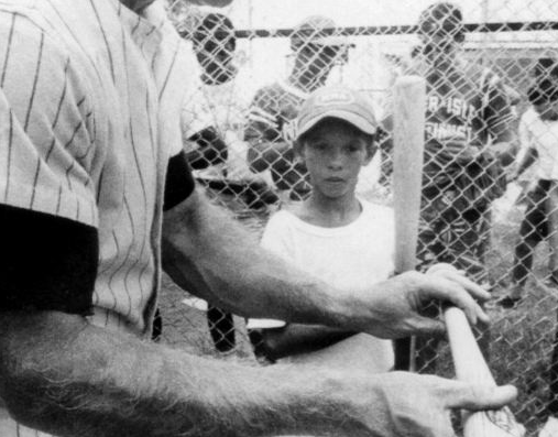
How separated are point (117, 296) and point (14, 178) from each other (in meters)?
0.38

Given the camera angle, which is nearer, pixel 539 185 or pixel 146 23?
pixel 146 23

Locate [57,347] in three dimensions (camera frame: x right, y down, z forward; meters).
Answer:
(-0.26, 0.15, 1.07)

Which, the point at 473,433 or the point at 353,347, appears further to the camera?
the point at 353,347

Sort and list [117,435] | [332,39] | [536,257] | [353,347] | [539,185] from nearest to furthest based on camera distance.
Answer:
1. [117,435]
2. [353,347]
3. [332,39]
4. [539,185]
5. [536,257]

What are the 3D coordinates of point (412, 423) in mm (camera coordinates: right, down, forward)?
(175, 269, 1211)

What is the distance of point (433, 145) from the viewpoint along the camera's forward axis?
177 inches

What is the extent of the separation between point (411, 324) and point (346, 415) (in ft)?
2.17

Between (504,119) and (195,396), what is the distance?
378cm

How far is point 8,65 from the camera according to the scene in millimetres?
997

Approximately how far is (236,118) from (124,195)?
3.11 meters

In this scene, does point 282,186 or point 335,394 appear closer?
point 335,394

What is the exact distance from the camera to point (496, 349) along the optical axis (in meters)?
5.09

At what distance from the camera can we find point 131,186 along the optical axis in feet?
4.22

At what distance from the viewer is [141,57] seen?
131 centimetres

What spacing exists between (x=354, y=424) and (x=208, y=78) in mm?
3148

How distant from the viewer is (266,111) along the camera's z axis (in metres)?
4.37

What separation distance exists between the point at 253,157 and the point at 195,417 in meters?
3.24

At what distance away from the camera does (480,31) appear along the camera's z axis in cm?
442

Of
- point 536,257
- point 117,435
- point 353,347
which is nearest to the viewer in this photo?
point 117,435

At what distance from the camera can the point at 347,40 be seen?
4.20 meters

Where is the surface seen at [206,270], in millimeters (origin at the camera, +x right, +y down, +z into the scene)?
(-146, 104, 1836)

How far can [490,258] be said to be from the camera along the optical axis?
674 cm
